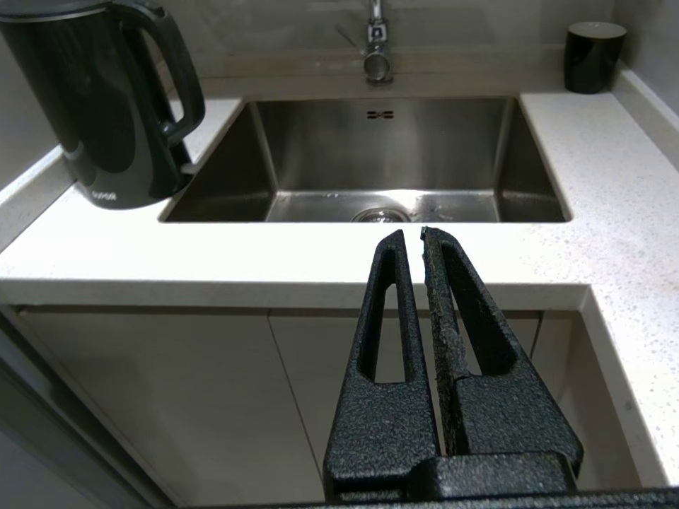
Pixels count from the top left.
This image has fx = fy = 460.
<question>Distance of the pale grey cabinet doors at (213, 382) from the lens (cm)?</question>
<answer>The pale grey cabinet doors at (213, 382) sits about 62.3 centimeters away.</answer>
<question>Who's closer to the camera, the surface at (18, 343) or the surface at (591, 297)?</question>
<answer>The surface at (591, 297).</answer>
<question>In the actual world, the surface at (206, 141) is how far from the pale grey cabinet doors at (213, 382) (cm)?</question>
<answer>Straight line: 36.3 centimeters.</answer>
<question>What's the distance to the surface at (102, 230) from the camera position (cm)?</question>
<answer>Maybe 56.6 centimeters.</answer>
